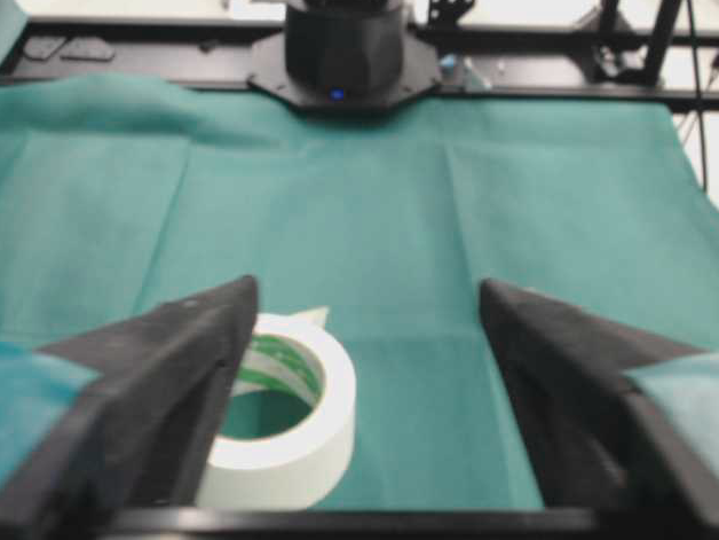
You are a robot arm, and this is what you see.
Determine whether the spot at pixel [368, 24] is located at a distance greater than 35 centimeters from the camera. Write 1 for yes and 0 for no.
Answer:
1
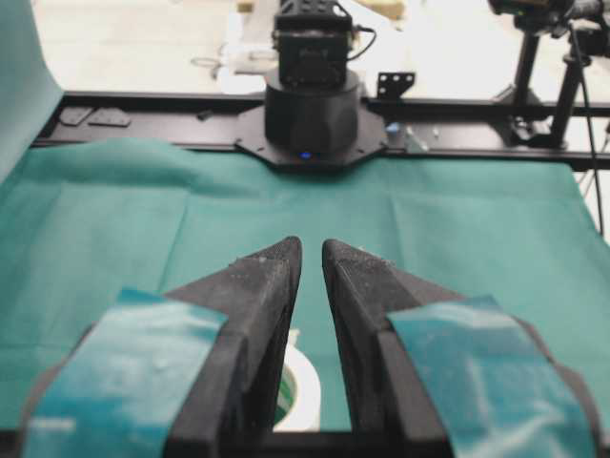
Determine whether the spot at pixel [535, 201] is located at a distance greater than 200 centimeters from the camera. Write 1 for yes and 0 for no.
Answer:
0
